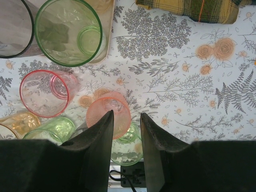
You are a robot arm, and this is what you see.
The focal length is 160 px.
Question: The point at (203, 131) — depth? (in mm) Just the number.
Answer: 378

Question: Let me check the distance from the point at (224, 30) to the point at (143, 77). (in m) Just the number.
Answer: 0.193

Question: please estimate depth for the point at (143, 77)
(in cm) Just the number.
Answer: 34.6

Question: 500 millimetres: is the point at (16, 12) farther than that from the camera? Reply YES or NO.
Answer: NO

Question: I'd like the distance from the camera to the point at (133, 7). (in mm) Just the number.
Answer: 313

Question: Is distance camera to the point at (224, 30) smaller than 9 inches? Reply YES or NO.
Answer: NO

